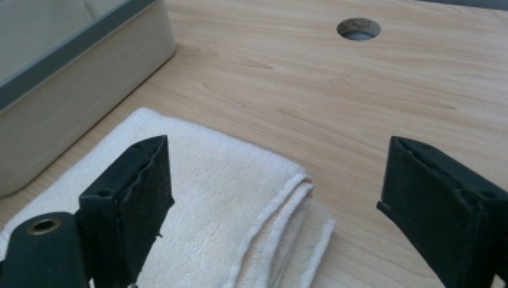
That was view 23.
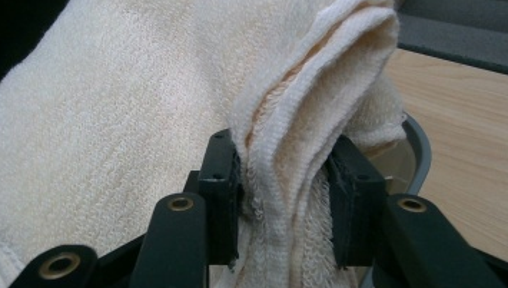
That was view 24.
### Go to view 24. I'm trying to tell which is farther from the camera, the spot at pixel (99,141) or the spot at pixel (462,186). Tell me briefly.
The spot at pixel (462,186), by depth.

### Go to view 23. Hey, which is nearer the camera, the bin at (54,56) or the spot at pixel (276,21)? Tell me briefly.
That's the bin at (54,56).

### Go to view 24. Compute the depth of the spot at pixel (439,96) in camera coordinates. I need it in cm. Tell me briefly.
I'd estimate 30.3cm.

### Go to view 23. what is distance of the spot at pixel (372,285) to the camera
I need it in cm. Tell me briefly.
The camera is 18.9cm from the spot at pixel (372,285).

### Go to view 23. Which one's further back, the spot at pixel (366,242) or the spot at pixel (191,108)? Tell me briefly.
Looks like the spot at pixel (191,108).

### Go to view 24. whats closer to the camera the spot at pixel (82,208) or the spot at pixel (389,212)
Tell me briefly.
The spot at pixel (389,212) is nearer.

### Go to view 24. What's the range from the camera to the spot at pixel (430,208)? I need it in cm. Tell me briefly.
6.8cm.

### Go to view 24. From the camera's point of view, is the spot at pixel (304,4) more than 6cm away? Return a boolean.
True

